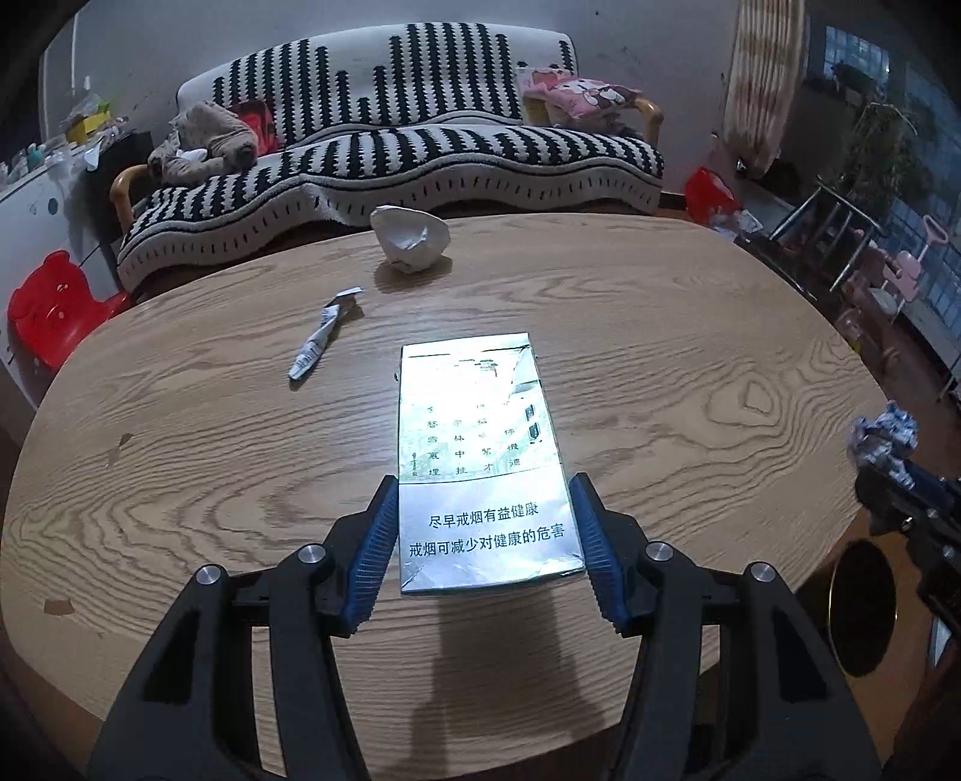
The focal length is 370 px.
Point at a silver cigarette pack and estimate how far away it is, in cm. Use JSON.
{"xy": [481, 444], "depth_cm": 12.5}
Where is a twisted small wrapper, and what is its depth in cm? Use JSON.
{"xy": [321, 342], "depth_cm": 28.6}
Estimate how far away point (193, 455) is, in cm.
21.3
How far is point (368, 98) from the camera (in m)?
0.96
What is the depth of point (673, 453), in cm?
22.8
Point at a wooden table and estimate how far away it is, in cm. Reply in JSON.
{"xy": [180, 450], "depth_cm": 21.5}
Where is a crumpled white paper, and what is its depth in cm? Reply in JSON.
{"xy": [412, 238], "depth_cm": 34.0}
